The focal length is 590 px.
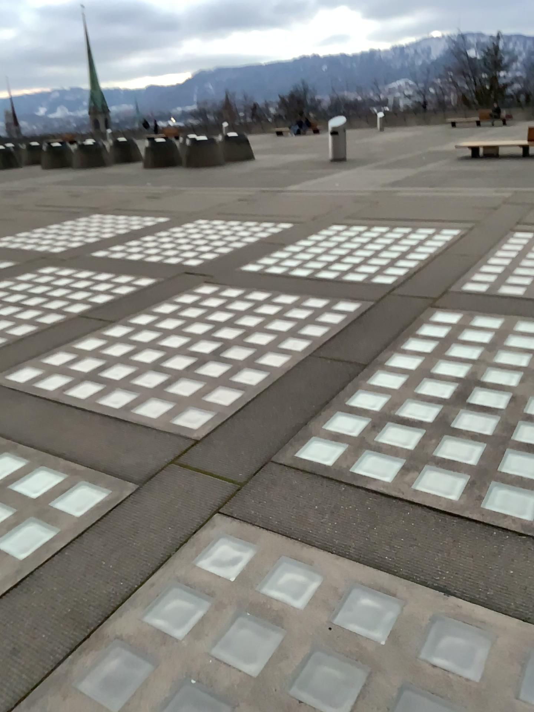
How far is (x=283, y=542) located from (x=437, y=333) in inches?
85.4

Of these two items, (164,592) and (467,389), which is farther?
(467,389)

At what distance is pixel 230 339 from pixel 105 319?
1154 mm

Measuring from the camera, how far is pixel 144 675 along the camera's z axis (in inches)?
66.1

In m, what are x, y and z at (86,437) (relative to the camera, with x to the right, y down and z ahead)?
(-0.90, 0.44, 2.96)

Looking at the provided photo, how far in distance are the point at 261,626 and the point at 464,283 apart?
3633 millimetres

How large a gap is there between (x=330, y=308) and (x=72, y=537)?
276 centimetres

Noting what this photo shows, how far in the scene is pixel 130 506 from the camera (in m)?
2.40

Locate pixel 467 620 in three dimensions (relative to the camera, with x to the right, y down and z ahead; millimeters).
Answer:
(603, 814, 1776)

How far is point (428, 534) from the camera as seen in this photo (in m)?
2.12

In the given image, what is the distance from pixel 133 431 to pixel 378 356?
154cm

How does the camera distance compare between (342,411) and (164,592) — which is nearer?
(164,592)

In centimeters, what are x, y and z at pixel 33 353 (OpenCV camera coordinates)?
(-160, 3, 408)

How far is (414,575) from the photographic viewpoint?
195 centimetres

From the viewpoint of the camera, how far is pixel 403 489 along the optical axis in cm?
238

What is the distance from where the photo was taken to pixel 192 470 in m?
2.62

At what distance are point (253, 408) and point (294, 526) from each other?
3.21 feet

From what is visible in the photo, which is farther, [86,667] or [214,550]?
[214,550]

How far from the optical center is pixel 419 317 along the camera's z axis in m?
4.17

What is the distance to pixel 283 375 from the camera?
11.4ft

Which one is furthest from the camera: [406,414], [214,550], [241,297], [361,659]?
[241,297]

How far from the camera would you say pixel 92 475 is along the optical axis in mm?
2635

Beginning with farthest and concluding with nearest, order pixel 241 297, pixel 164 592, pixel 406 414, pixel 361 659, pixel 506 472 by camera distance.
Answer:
pixel 241 297, pixel 406 414, pixel 506 472, pixel 164 592, pixel 361 659
